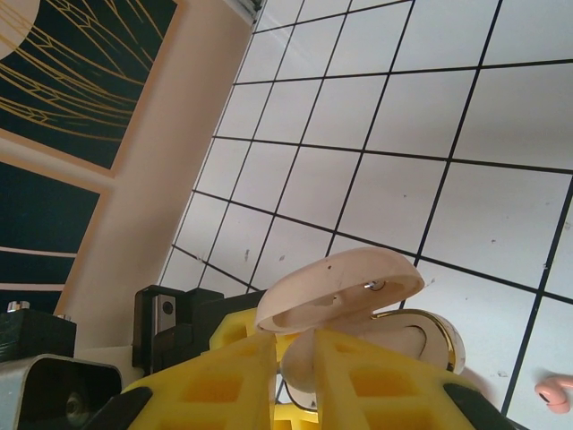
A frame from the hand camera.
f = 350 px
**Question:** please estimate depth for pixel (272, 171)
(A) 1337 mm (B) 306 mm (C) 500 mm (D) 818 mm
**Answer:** (C) 500 mm

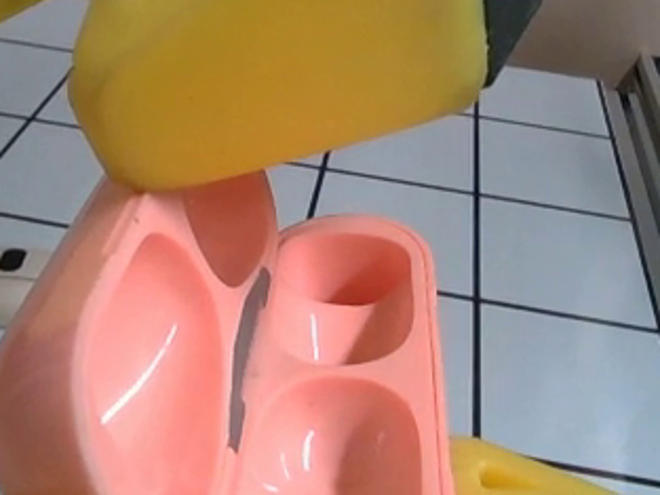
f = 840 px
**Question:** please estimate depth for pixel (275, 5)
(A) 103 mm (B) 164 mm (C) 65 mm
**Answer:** (C) 65 mm

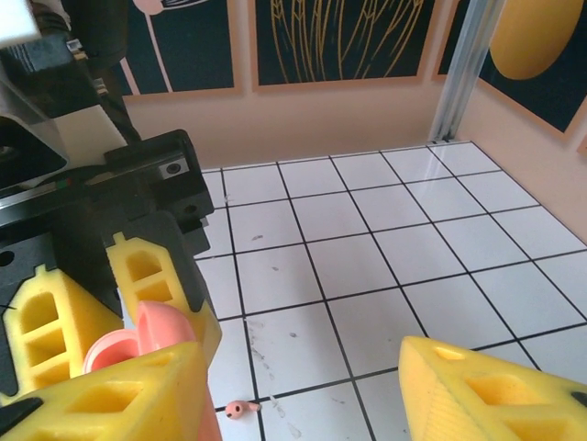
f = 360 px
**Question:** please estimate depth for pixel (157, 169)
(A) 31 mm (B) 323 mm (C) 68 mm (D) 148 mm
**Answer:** (D) 148 mm

